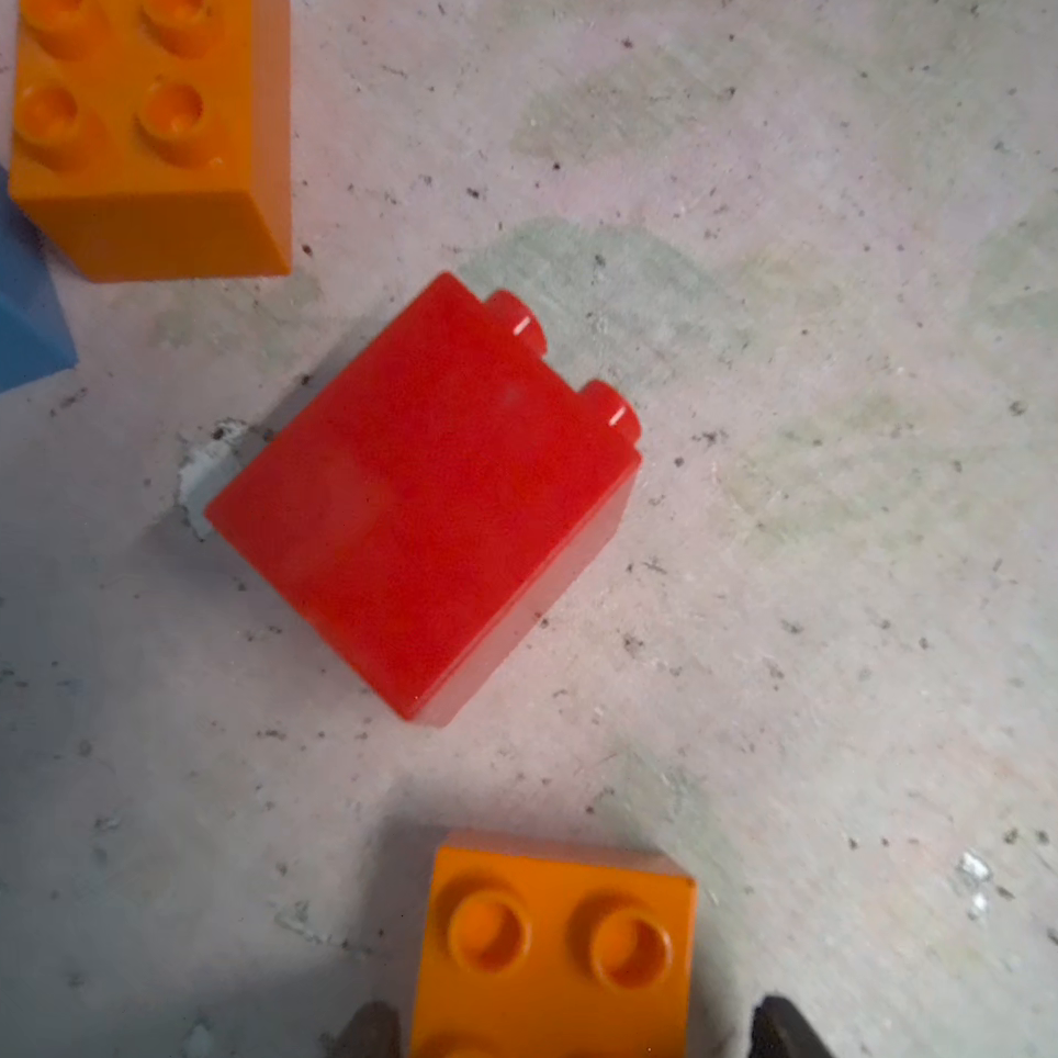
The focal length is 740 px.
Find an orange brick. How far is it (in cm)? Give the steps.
Position in the image: (558, 946)
Endpoints: (412, 1017), (684, 1040)
Size in pixels = √((684 - 412)² + (1040 - 1017)²) = 273 px
True size ≈ 3.0 cm
Distance = focal length · true size / size in pixels = 740 · 3.0 / 273 = 8.1 cm
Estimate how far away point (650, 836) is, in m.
0.106
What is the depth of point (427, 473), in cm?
8.2
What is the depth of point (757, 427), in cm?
11.7
